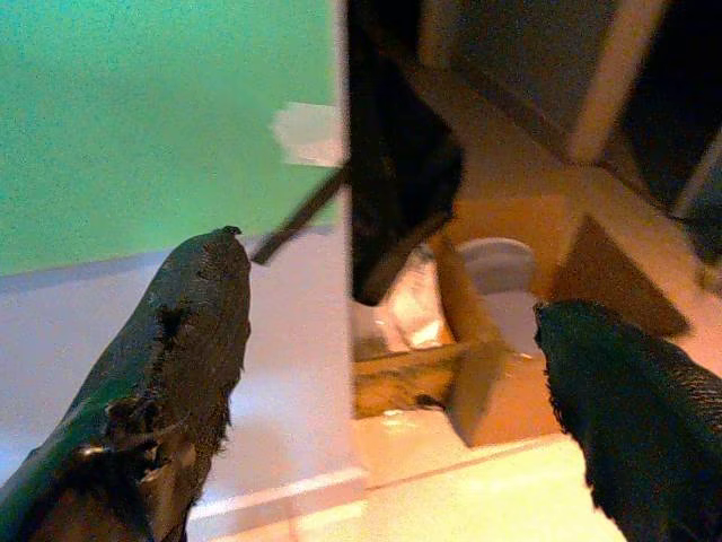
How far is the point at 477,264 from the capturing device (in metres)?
0.858

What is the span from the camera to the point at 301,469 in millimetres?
660

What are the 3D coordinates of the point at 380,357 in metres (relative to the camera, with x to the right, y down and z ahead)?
(0.030, 0.145, 0.727)

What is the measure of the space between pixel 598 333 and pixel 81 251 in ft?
1.099

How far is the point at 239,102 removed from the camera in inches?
11.07

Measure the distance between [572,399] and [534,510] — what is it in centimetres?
78.3

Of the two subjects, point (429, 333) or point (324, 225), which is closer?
point (324, 225)

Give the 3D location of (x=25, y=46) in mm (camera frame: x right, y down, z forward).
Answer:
(-173, -113, 234)

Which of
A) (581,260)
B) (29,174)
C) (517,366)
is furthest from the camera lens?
(581,260)

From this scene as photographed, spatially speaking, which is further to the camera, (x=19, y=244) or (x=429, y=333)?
(x=429, y=333)

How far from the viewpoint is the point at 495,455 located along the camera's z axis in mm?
789

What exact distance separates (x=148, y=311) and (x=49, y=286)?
324 mm

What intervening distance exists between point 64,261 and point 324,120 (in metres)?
0.206

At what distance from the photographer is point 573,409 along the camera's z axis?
0.285ft

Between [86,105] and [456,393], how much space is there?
0.699 m

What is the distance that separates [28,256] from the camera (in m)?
0.309

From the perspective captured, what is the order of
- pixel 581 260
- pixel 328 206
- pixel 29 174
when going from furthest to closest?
pixel 581 260, pixel 328 206, pixel 29 174

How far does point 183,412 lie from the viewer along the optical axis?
0.062 m

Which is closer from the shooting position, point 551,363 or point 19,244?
point 551,363

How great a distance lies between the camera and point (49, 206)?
0.290 meters

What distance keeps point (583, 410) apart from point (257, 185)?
10.89 inches

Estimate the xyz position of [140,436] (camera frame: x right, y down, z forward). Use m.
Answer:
(-0.027, 0.021, 0.055)

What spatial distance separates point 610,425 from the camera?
7.6cm
